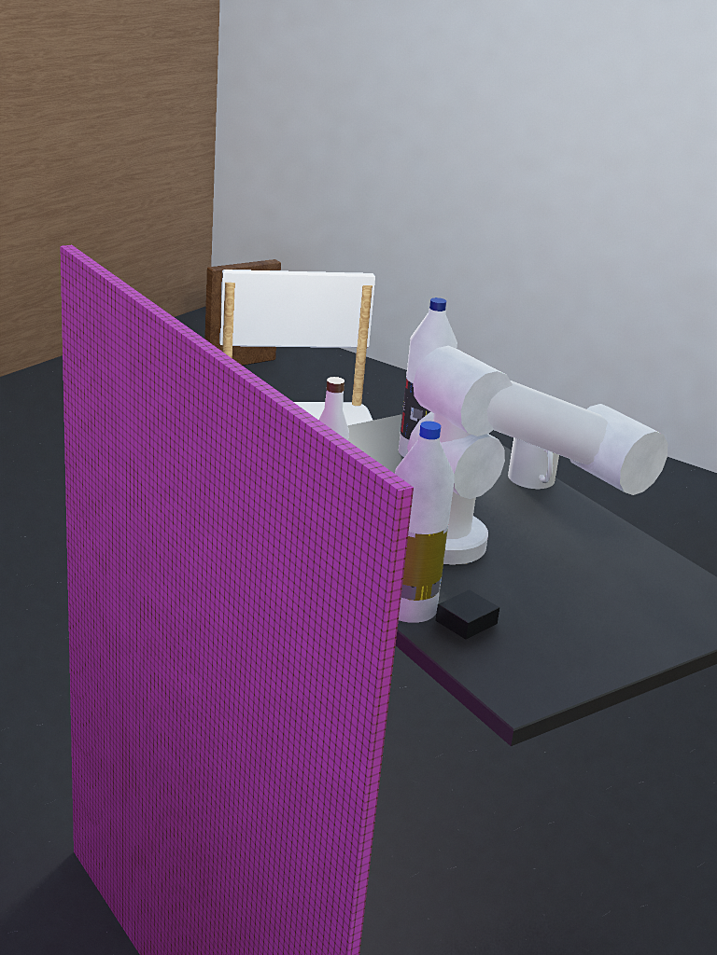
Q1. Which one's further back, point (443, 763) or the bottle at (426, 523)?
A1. Point (443, 763)

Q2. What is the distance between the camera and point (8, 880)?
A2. ~2.57 m

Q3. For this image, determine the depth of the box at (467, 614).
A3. ~1.92 m

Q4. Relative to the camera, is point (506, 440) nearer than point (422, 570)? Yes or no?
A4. No

